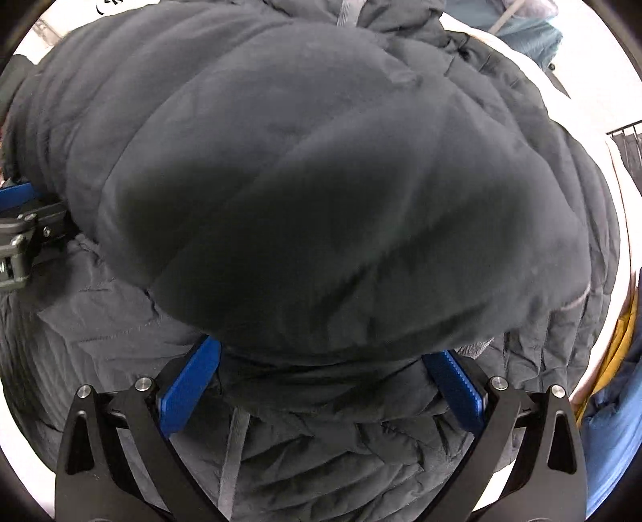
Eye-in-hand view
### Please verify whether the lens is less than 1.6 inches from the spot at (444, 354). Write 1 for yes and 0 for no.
0

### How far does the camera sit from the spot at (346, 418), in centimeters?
approx. 10.3 centimeters

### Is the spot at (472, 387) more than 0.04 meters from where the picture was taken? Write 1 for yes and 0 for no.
1

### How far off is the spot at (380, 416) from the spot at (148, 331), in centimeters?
approx. 12.5 centimeters

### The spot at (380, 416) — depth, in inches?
approx. 3.9 inches

